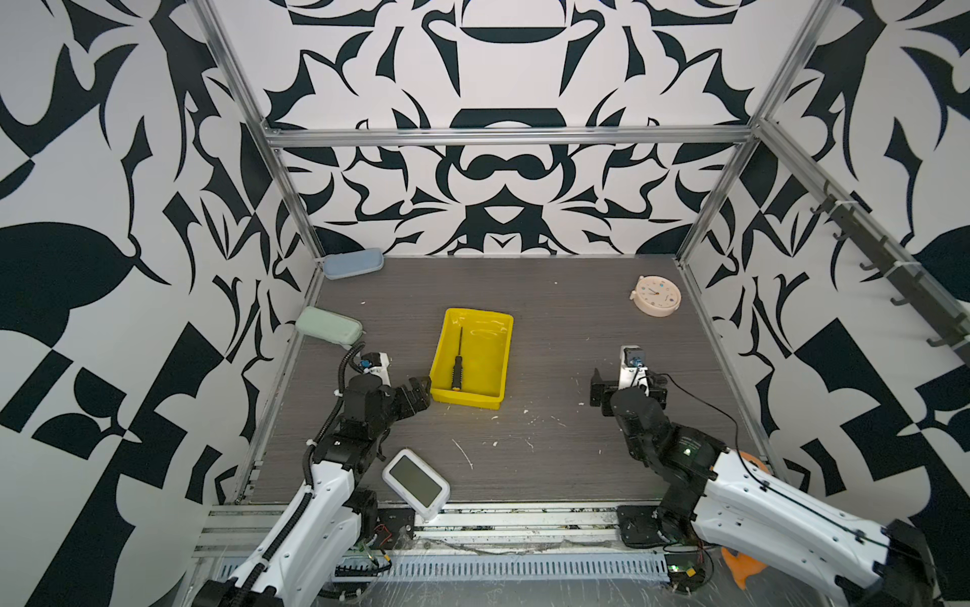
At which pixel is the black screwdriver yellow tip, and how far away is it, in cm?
(457, 373), 94.5 cm
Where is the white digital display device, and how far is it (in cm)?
(409, 474), 78.1 cm
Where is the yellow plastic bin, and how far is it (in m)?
(486, 342), 1.039 m
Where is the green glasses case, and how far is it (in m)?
(333, 326), 1.039 m
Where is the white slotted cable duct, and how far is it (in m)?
(452, 567), 0.713 m
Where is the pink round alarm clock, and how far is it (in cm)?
(656, 296), 110.1 cm
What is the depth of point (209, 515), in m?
0.776
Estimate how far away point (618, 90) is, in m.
0.889
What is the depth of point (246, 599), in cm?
40.9
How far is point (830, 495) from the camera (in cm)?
74.6
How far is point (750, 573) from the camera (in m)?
0.690
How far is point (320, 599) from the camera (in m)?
0.680
